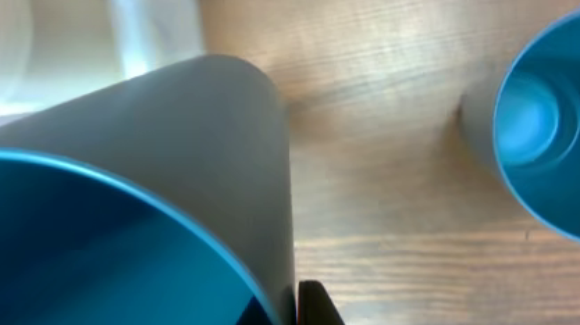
Q: Estimate the distance that separates the spot at pixel (466, 221) and the spot at pixel (490, 199). Use m. Answer in JSON.
A: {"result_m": 0.023}
Q: What's the distance between the spot at pixel (431, 190) and the spot at pixel (340, 252)? Use m. Answer in JSON.
A: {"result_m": 0.085}
Q: From the spot at pixel (302, 71), how far is the spot at pixel (347, 261)? Use m. Answer in JSON.
A: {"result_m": 0.152}
Q: How far is the spot at pixel (305, 57) from me, looking through this camera? Use m. Answer in JSON.
A: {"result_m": 0.346}
Q: Need depth of the spot at pixel (340, 252) from the camera. Use m. Answer in JSON.
A: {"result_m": 0.358}
Q: Camera distance of the spot at pixel (347, 261)? Use m. Answer in JSON.
A: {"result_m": 0.357}
Q: How far away does the spot at pixel (466, 221) sit from the point where this was shot? Use m. Answer in JSON.
A: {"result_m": 0.334}
